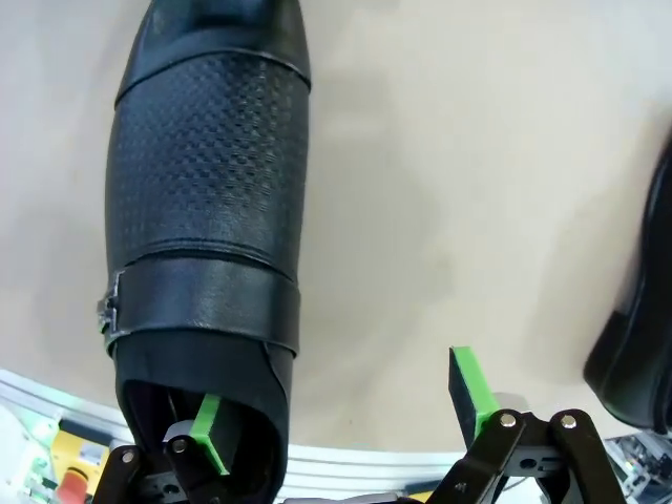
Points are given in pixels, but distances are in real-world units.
The vector from point (564,183) to point (485,103) has a length of 7.8 centimeters.
Point (350,277) lies at roughly 20.9 centimeters from the camera.
From the lens, point (537,196) is about 21.2 centimeters away.
The camera sees point (33,296) at a depth of 17.8 centimeters.
The distance between the camera and point (564,183) comes out to 21.2 centimeters.
Between point (485,103) and point (162,207), the one that comes first in depth is point (162,207).
